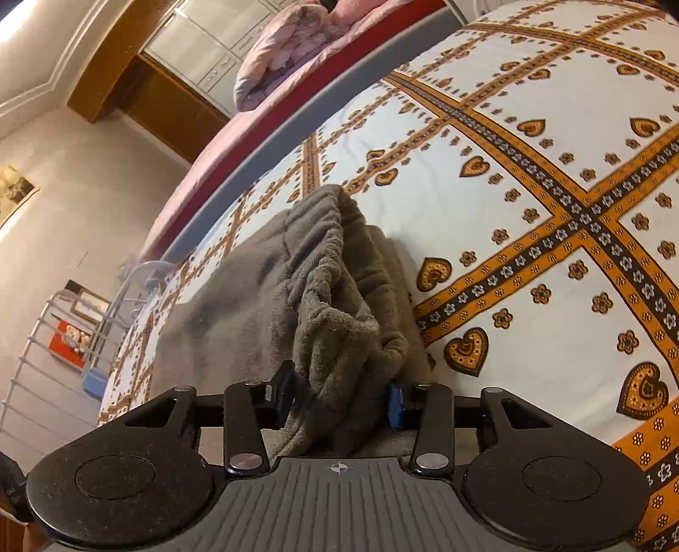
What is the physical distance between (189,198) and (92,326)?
166.7 centimetres

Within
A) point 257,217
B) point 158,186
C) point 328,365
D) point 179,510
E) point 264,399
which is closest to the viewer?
point 179,510

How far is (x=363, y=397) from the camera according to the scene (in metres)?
0.12

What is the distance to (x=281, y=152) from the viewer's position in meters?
1.07

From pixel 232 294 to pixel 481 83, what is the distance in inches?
13.09

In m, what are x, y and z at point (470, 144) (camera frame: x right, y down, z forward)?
(0.111, -0.126, 0.232)

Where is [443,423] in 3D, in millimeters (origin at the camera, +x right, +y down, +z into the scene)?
(26, 33, 72)

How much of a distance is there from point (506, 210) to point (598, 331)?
10.0cm

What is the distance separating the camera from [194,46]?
100.78 inches

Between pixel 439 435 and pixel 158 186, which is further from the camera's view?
pixel 158 186

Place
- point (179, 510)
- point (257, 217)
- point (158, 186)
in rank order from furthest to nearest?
point (158, 186), point (257, 217), point (179, 510)

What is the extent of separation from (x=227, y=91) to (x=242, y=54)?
503 millimetres

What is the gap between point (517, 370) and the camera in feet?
0.43

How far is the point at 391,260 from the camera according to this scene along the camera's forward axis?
0.21 metres

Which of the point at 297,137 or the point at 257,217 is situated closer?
the point at 257,217

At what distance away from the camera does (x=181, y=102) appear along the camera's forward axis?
3203mm

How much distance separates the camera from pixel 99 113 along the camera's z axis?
2792 millimetres

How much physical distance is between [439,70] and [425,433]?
1.554 feet

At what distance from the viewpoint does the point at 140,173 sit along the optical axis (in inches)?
127.31

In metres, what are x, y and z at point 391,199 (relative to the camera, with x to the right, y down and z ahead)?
(0.045, -0.082, 0.266)

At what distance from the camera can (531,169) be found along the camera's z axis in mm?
177

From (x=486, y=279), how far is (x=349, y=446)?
116mm
